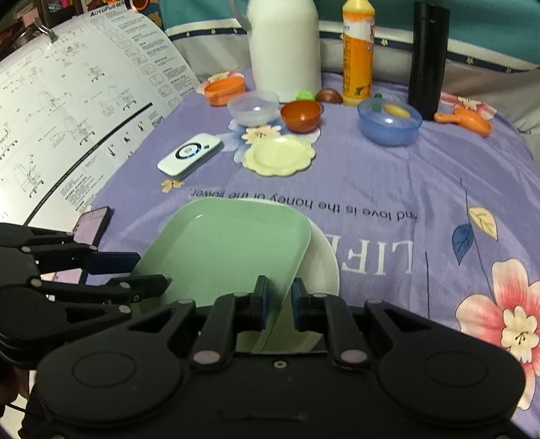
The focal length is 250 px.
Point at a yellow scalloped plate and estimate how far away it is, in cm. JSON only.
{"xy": [279, 156], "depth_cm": 34.4}
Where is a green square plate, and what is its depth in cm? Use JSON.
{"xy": [230, 250], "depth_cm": 18.7}
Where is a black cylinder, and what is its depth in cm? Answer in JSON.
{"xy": [427, 57], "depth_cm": 30.3}
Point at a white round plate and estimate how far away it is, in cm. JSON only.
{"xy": [324, 267], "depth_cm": 21.2}
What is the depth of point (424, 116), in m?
0.39
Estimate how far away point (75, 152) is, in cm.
36.0
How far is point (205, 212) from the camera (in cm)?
21.6
